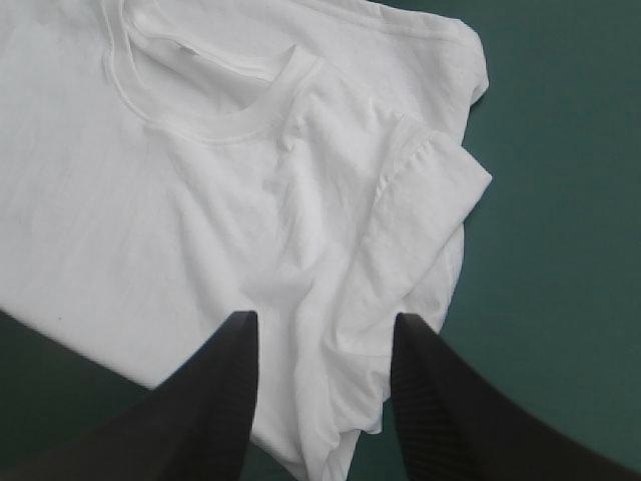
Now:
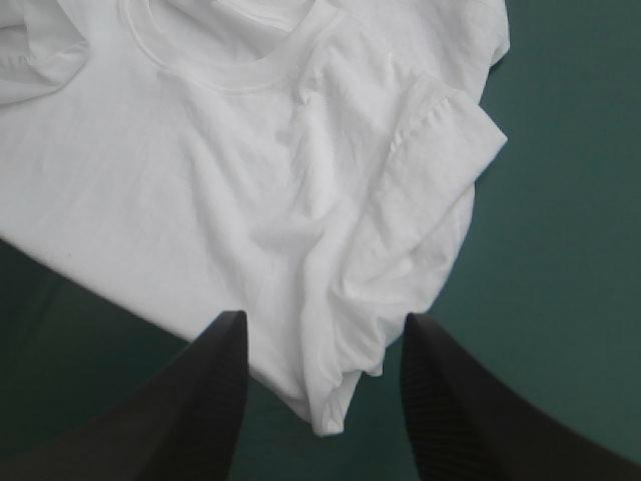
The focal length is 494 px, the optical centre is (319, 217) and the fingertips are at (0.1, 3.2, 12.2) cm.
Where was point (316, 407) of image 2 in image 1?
[314, 471]
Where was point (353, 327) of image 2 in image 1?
[348, 382]
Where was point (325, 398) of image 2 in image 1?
[323, 461]
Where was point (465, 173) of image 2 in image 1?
[452, 215]
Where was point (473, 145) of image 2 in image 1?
[458, 186]
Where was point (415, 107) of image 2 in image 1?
[398, 150]
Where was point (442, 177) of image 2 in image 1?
[429, 220]
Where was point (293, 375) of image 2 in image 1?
[290, 436]
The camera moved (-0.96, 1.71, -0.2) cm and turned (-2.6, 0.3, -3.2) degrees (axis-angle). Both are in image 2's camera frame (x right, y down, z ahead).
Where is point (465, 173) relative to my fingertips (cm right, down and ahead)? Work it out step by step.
Match in image 1: (452, 215)
Lens distortion: small
With the camera's turn undone = (452, 215) rotated by (2.6, -0.3, 3.2) degrees = (450, 200)
Shift in y = 200 - 173 = 27 px
Pixels from centre = 200 - 217 = -17 px
Depth = (focal length × move down - pixels from centre × move ahead) / shift = (494 × 1.71 - (-17) × (-0.2)) / 27 = (844.74 - 3.4) / 27 = 841.34 / 27 = 31.2 cm
Right of the camera = (x - centre x) × depth / focal length = (465 - 319) × 31.2 / 494 = 9.2 cm
Down from the camera = (y - centre y) × depth / focal length = (173 - 217) × 31.2 / 494 = -2.8 cm
Offset = (right, down, depth) - fingertips = (9.2, -2.8, 31.2) - (0.1, 3.2, 12.2) = (9.1, -6.0, 19.0) cm
Between the fingers? no
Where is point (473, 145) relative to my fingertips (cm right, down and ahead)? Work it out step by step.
Match in image 1: (458, 186)
Lens distortion: small
With the camera's turn undone = (458, 186) rotated by (2.6, -0.3, 3.2) degrees = (458, 171)
Shift in y = 171 - 145 = 26 px
Pixels from centre = 171 - 217 = -46 px
Depth = (focal length × move down - pixels from centre × move ahead) / shift = (494 × 1.71 - (-46) × (-0.2)) / 26 = (844.74 - 9.2) / 26 = 835.54 / 26 = 32.1 cm
Right of the camera = (x - centre x) × depth / focal length = (473 - 319) × 32.1 / 494 = 10.0 cm
Down from the camera = (y - centre y) × depth / focal length = (145 - 217) × 32.1 / 494 = -4.7 cm
Offset = (right, down, depth) - fingertips = (10.0, -4.7, 32.1) - (0.1, 3.2, 12.2) = (9.9, -7.9, 19.9) cm
Between the fingers? no
